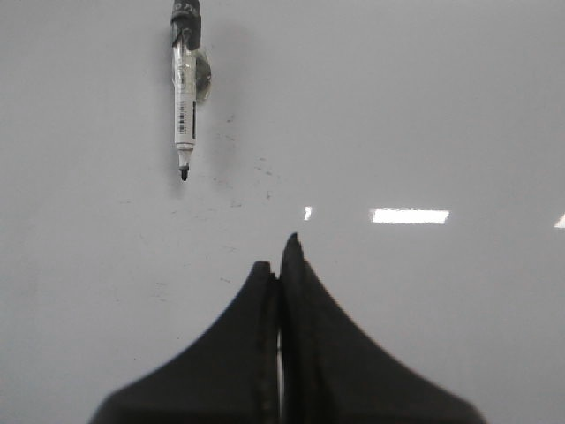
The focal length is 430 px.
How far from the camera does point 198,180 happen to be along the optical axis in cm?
33.3

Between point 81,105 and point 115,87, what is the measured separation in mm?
29

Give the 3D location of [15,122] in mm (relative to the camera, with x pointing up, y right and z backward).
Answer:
(54, -206, -337)

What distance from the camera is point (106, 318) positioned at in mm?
317

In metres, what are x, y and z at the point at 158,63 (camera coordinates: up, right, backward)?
(0.103, -0.099, -0.347)

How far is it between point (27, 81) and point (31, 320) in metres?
0.182

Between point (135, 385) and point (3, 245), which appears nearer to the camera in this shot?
point (135, 385)

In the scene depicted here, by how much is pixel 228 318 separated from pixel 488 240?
291 mm

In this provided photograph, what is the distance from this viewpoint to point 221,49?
34.9 cm

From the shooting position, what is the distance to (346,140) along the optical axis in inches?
13.34

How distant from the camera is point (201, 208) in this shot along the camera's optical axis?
330 millimetres

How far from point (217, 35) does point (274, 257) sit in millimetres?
183

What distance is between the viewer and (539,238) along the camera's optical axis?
32.8 cm

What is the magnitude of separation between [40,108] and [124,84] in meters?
0.067

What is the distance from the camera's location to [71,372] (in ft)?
1.022

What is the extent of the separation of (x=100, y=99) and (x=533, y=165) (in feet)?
1.115

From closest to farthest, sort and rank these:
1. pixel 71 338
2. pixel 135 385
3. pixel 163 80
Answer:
pixel 135 385 < pixel 71 338 < pixel 163 80

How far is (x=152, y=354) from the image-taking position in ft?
1.035

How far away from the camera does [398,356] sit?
0.318 meters

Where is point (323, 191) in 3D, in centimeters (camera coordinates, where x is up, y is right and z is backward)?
(0.1, 3.1, -33.3)

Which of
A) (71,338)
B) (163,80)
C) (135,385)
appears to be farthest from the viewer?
(163,80)

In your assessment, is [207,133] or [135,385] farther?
[207,133]
